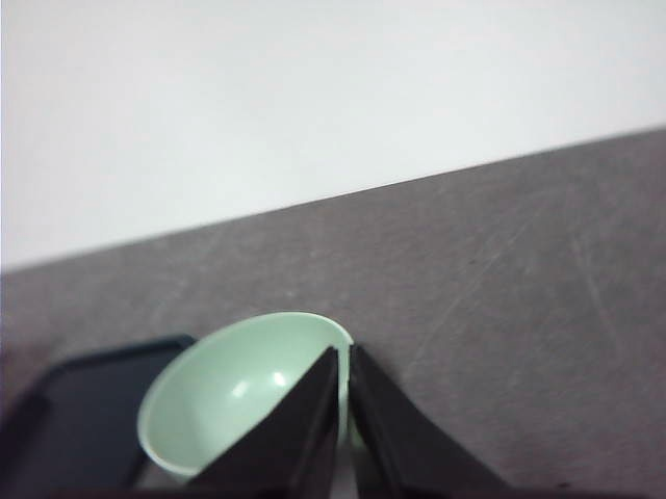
The spot at pixel (272, 119) lies at roughly 0.707 m from the camera.
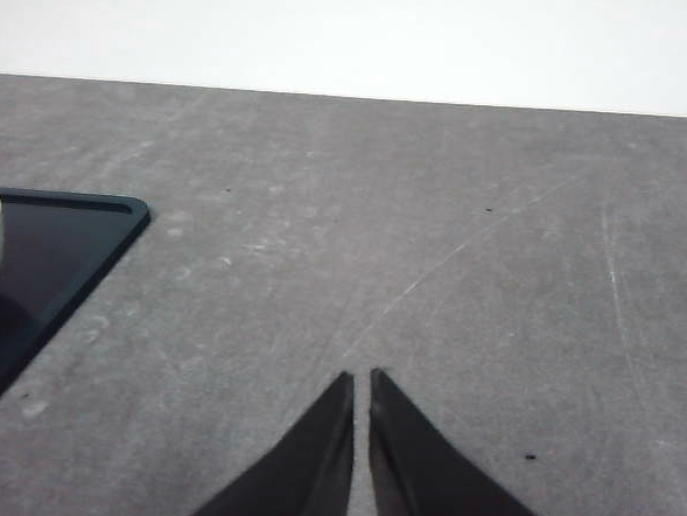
The spot at pixel (636, 374) lies at roughly 0.289 m from the camera.
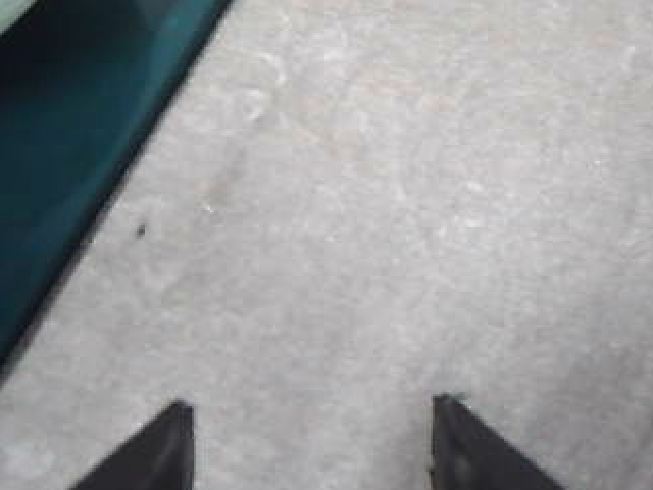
The spot at pixel (458, 205) lies at roughly 0.236 m from the camera.
